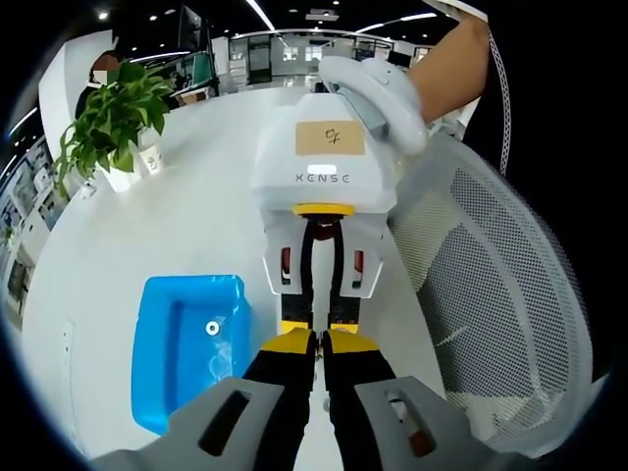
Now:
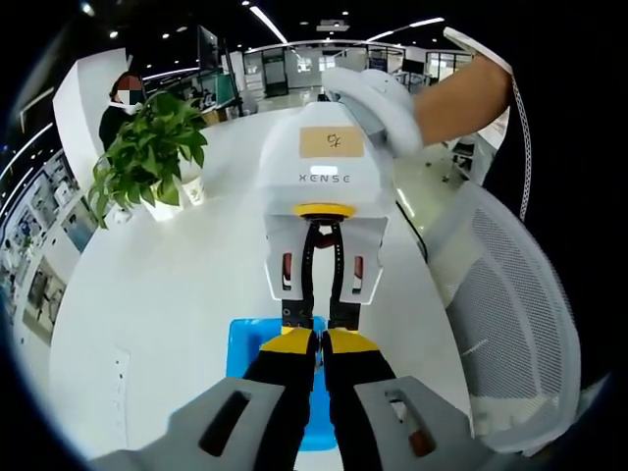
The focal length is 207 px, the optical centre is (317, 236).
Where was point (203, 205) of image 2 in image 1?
[161, 174]
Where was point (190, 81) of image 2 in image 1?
[174, 66]
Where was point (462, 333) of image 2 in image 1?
[436, 318]
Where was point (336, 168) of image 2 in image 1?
moved
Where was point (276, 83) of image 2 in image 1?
[259, 70]
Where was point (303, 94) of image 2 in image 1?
[286, 82]
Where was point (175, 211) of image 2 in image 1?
[132, 179]
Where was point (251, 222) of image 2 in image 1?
[199, 186]
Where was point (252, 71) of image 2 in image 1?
[237, 57]
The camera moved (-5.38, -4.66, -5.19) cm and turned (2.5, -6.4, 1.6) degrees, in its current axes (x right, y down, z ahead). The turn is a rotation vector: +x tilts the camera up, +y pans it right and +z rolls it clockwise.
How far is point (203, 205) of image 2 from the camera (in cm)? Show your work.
In image 1: (161, 174)
Lens distortion: too large to triangulate
Estimated depth ≈ 51.2 cm
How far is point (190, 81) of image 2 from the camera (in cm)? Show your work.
In image 1: (174, 66)
Lens distortion: too large to triangulate
Estimated depth ≈ 364.4 cm
